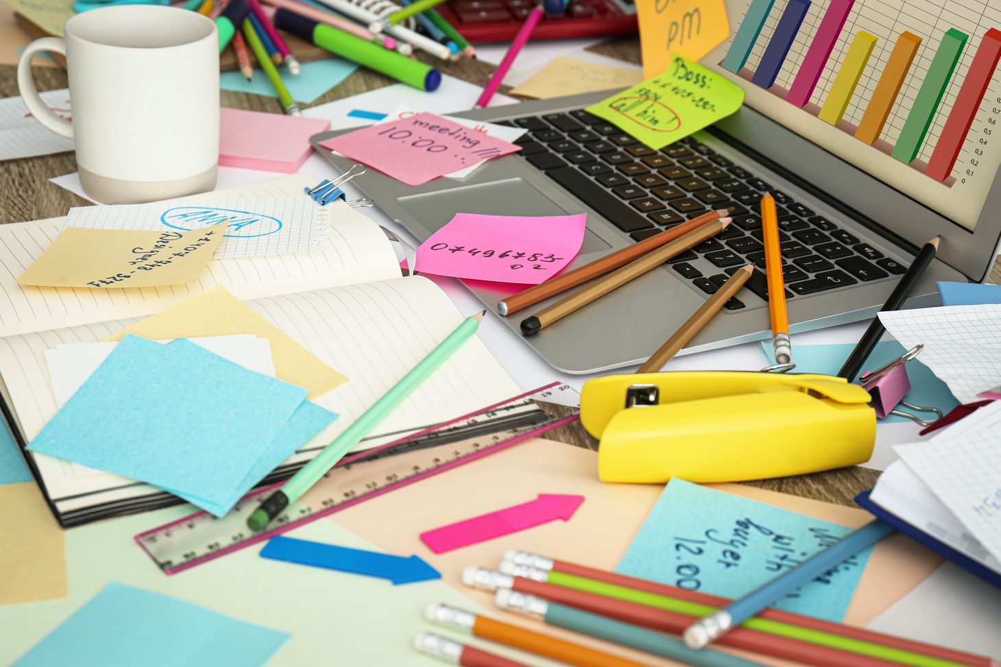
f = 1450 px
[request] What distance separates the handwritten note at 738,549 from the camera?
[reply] about 20.9 inches
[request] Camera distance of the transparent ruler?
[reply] about 21.7 inches
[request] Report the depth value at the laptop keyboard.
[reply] about 30.5 inches
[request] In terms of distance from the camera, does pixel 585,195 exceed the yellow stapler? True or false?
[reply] true
